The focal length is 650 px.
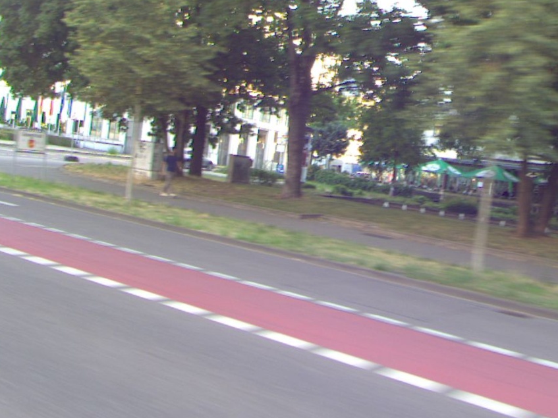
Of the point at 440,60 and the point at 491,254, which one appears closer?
the point at 440,60

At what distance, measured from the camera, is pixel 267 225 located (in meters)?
17.2

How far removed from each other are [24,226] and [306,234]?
6392 millimetres

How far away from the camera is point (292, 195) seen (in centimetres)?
2394

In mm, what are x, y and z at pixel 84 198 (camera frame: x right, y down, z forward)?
(-5277, -289, 18706)

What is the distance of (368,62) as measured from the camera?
1524 centimetres

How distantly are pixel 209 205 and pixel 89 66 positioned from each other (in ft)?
21.4

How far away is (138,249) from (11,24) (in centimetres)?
1723

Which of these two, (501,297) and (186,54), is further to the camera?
(186,54)

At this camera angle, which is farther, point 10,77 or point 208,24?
point 10,77

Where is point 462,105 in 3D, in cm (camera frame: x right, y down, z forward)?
(330, -178, 1129)

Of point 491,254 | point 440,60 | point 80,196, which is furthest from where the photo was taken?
point 80,196

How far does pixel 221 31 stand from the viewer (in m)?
17.4

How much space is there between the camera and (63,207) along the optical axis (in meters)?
17.6

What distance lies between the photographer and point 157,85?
17.3 m

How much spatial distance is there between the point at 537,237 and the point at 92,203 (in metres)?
12.3

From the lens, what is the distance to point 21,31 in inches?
973

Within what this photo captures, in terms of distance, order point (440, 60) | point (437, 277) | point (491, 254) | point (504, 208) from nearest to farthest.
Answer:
point (437, 277) < point (440, 60) < point (491, 254) < point (504, 208)

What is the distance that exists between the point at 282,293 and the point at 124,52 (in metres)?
11.1

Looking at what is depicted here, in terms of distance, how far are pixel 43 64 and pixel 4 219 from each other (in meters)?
13.8

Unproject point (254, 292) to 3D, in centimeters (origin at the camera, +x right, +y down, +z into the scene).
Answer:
(-30, 105, 867)

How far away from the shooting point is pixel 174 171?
897 inches

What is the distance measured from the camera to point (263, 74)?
86.1 feet
